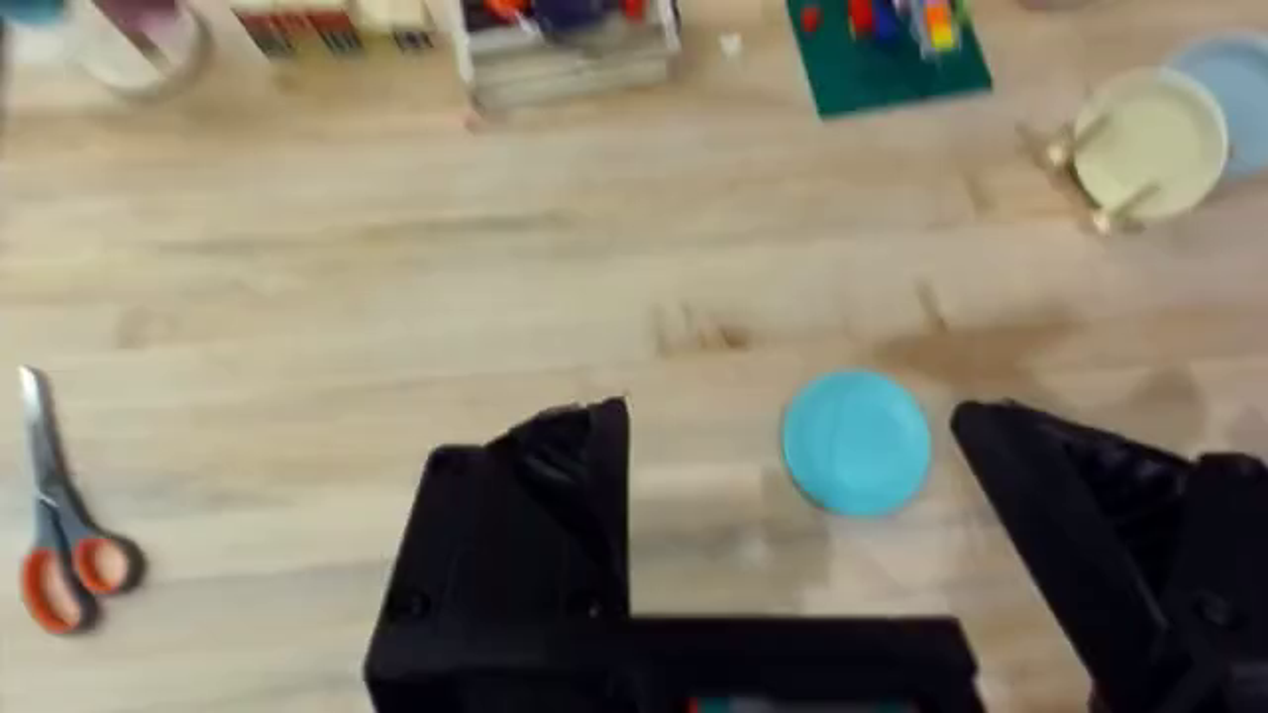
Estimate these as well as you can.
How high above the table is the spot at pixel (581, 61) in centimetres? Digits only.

2.0

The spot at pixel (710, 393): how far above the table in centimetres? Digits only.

0.0

